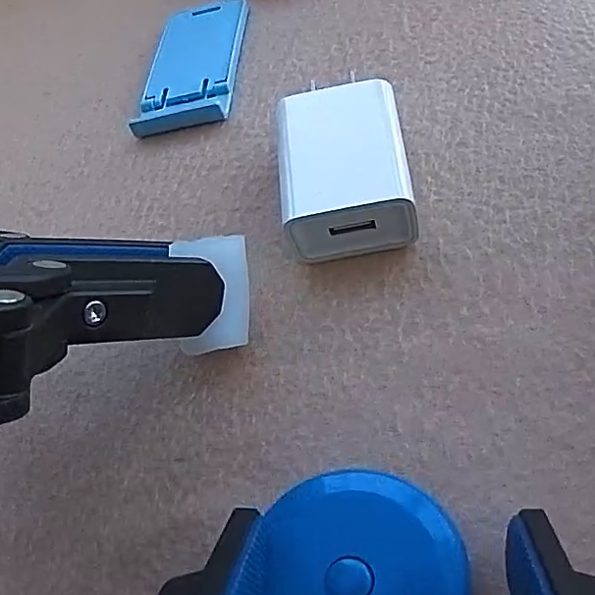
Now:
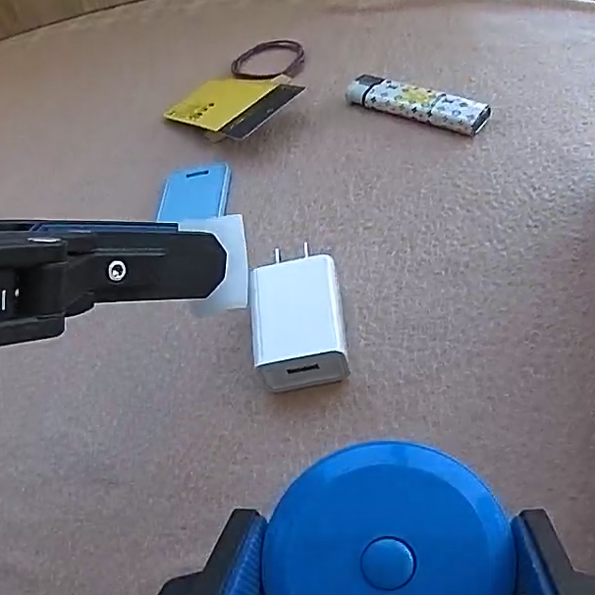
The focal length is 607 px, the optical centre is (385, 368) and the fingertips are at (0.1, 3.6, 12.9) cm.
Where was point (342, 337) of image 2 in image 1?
[408, 182]
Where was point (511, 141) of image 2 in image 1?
out of view
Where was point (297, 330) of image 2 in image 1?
[343, 180]
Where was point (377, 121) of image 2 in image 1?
out of view
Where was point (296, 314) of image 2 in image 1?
[341, 154]
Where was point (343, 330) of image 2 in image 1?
[409, 175]
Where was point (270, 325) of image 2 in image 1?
[306, 166]
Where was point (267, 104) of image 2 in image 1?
out of view
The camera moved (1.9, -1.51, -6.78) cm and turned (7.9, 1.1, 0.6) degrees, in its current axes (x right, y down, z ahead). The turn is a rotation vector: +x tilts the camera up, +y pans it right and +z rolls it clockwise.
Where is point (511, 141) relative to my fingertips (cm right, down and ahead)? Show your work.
In image 1: out of view, so can't triangulate
Depth ≈ 29.5 cm
Right of the camera ≈ 6.5 cm
Down from the camera ≈ -11.8 cm
Offset = (right, down, depth) - fingertips = (6.5, -11.8, 29.5) - (0.1, 3.6, 12.9) = (6.4, -15.4, 16.6) cm
Between the fingers? no
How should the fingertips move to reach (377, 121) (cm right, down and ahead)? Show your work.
In image 1: out of view, so can't triangulate
Depth ≈ 31.4 cm
Right of the camera ≈ -0.4 cm
Down from the camera ≈ -13.6 cm
Offset = (right, down, depth) - fingertips = (-0.4, -13.6, 31.4) - (0.1, 3.6, 12.9) = (-0.5, -17.2, 18.5) cm
Between the fingers? no
